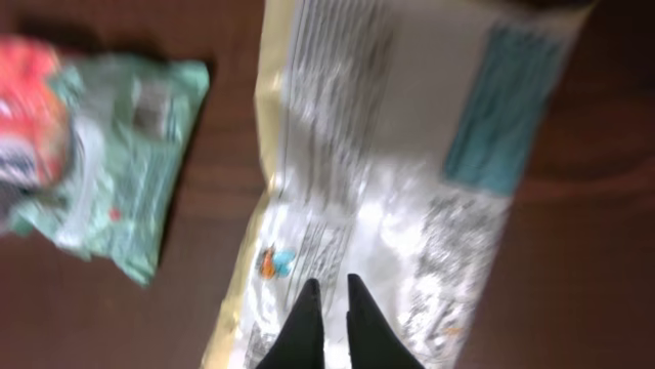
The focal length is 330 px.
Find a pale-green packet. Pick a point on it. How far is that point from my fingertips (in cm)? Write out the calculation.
Where the fingertips would meet: at (323, 305), depth ≈ 9.5 cm
Pale-green packet: at (133, 97), depth ≈ 16.2 cm
Forward = object depth − fingertip depth = 16.2 − 9.5 = 6.7 cm
Right of the fingertips ≈ -9.3 cm
Down from the fingertips ≈ -7.7 cm
Distance = √(forward² + right² + down²) = √(6.7² + (-9.3)² + (-7.7)²) = 13.8 cm
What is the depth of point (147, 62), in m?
0.18
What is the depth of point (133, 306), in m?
0.21
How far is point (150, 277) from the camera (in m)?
0.21
